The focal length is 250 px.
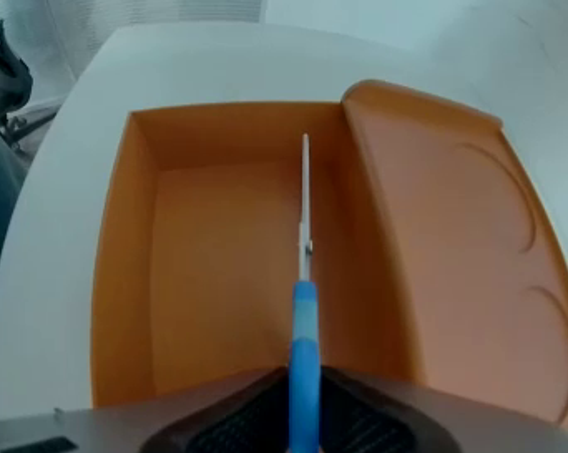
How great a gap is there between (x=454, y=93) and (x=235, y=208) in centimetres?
39.6

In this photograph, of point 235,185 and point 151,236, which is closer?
point 151,236

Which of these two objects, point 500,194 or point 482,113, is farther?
point 482,113

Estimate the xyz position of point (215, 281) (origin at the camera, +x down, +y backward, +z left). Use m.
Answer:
(0.033, -0.147, 0.042)

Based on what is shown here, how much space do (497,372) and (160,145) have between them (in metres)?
0.23

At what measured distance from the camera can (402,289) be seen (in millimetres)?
93

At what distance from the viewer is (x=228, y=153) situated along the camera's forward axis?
17.7 cm

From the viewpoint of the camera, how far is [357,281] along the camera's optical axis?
0.15 metres

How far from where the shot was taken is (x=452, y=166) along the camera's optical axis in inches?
5.29

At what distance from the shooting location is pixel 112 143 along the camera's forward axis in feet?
0.62

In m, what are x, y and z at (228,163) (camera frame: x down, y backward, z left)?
(-0.047, -0.184, 0.041)

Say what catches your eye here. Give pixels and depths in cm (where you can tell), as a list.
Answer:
- scissors [303, 324]
- orange container [127, 261]: 12.0 cm

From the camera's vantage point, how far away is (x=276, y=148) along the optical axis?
177 millimetres

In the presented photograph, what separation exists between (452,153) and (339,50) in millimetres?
273

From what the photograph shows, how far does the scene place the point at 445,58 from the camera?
1.371 ft

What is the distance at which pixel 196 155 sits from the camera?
0.17 m

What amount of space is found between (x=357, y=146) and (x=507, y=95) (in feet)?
1.33
